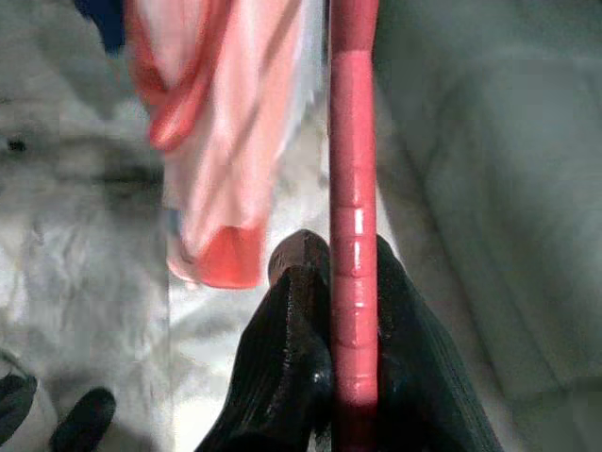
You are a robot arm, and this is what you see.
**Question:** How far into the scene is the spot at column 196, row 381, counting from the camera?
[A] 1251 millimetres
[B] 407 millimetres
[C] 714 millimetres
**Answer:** [C] 714 millimetres

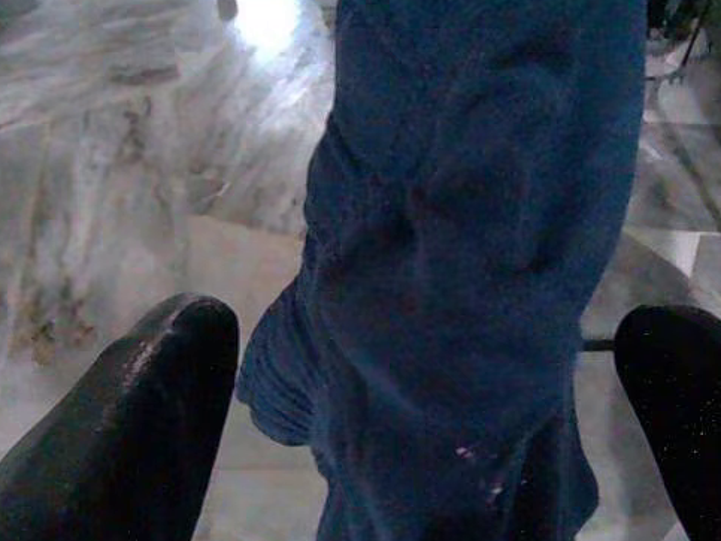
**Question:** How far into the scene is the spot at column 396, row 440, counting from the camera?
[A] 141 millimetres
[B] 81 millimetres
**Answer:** [B] 81 millimetres

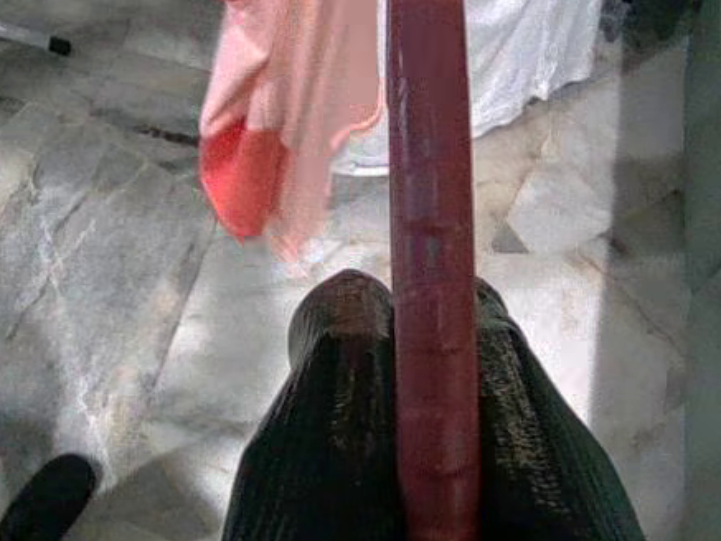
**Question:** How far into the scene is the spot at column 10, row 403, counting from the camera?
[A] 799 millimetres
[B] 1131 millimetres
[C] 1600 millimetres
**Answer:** [A] 799 millimetres

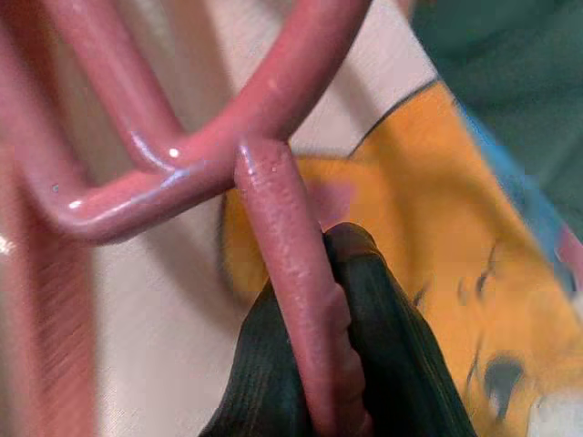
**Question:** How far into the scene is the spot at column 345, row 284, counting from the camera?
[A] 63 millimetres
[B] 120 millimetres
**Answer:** [A] 63 millimetres

